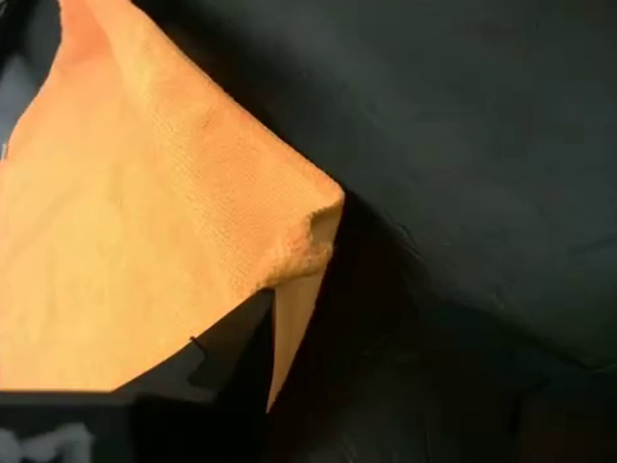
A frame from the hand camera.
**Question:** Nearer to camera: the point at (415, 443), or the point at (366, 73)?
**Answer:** The point at (415, 443).

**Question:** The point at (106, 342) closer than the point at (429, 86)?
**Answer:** Nope.

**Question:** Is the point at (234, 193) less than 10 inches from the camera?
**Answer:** Yep.

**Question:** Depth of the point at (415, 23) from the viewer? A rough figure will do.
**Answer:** 6 inches.

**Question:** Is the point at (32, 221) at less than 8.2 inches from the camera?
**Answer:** Nope.

